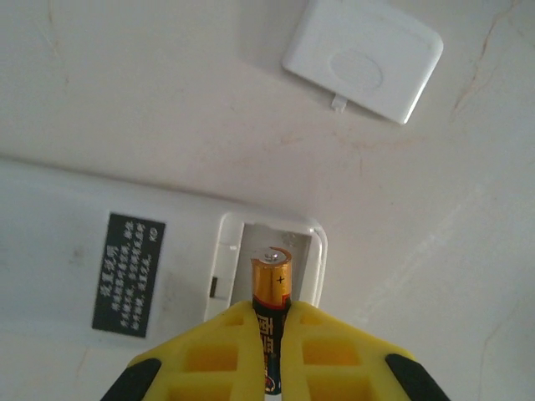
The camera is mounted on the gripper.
Look at the slim black-and-copper cylindrical battery: is the black printed label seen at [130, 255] to its left or its right in the photo?
Left.

Is the black printed label slimmer than 0.04 m?
Yes.

